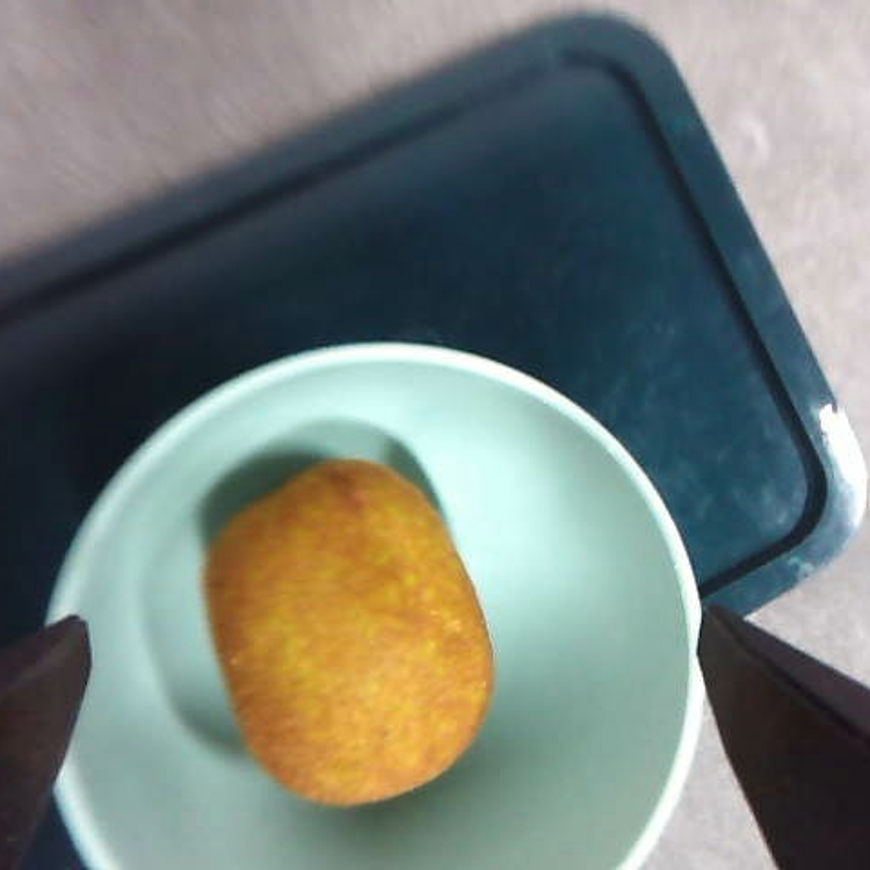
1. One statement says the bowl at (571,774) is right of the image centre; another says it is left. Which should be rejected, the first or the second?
The second
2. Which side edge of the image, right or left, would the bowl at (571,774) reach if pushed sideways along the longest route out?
Left
